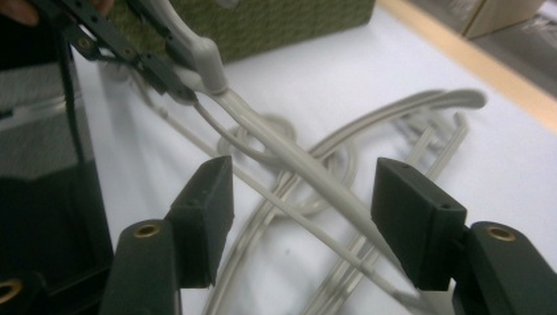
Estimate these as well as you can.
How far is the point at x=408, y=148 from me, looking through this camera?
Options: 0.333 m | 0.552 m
0.333 m
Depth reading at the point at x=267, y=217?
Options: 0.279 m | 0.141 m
0.279 m
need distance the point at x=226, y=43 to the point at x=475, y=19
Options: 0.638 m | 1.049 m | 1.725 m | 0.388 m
1.725 m
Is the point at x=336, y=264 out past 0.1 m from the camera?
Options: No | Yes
Yes
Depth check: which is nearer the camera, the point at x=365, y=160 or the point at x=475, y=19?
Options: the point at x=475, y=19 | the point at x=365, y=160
the point at x=365, y=160
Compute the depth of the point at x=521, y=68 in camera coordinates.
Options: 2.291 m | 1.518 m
1.518 m
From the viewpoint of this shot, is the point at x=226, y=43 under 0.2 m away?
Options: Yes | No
No
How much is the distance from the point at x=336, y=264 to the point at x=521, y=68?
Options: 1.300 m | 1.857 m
1.857 m
